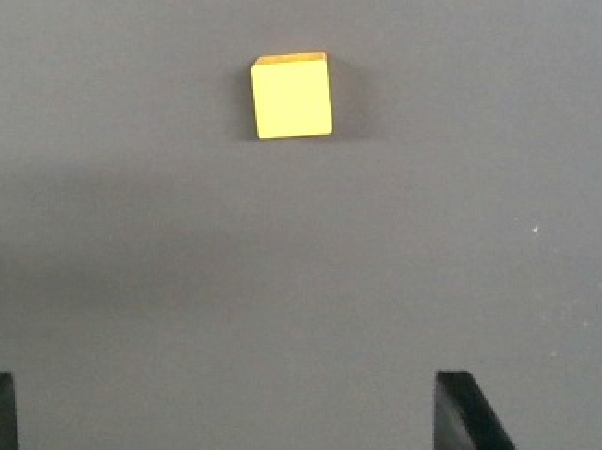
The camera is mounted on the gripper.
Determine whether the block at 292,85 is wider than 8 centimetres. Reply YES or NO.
NO
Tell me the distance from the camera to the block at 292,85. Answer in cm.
47.6 centimetres
